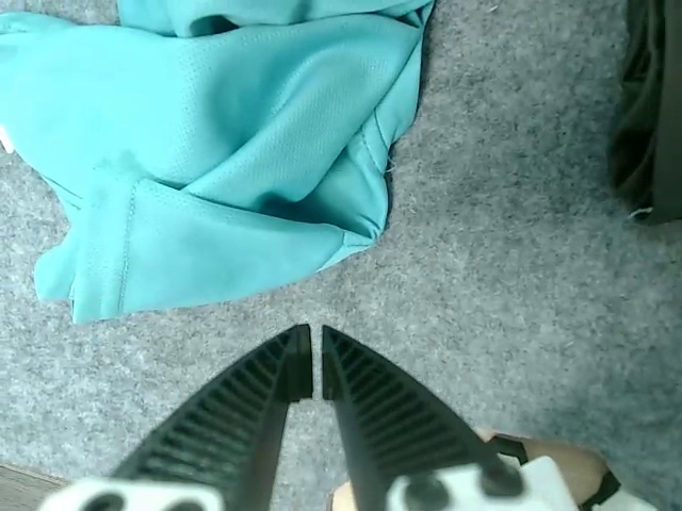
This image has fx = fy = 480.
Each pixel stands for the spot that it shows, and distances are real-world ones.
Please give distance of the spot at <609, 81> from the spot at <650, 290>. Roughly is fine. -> 8cm
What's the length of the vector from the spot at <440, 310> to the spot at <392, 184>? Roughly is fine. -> 6cm
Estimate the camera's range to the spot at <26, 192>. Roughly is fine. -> 20cm
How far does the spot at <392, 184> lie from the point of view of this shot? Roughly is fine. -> 19cm
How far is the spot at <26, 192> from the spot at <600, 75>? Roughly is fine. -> 23cm
